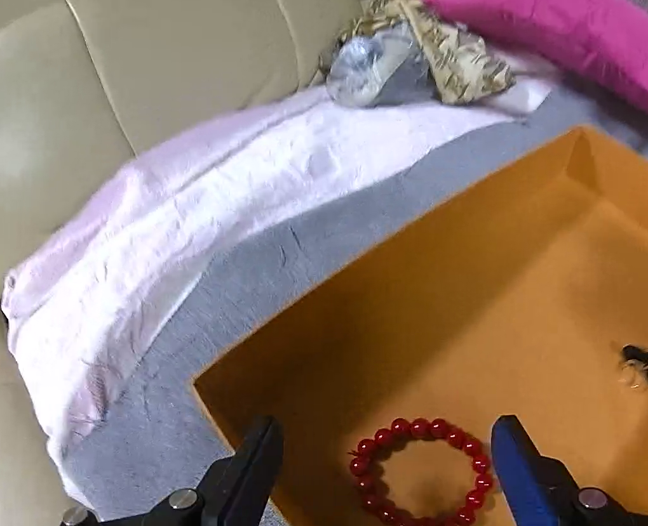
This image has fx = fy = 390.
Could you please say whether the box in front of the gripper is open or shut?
The box is open at the top.
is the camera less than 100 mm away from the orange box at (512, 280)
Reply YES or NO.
NO
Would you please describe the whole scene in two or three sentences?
A two-fingered black gripper reaches over an orange-brown box that holds a red beaded bracelet and a small dark item near the right edge of the view. The box rests on a grey fabric surface beside a padded, beige backrest. A pale cloth, a bundle of patterned and clear material, and a bright pink item lie behind it.
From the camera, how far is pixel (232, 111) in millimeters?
Looks like 411 mm.
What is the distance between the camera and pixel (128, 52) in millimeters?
Close to 319 mm.
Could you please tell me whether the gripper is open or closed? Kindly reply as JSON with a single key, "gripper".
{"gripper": "open"}
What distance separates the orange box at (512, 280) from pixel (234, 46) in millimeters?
387 mm
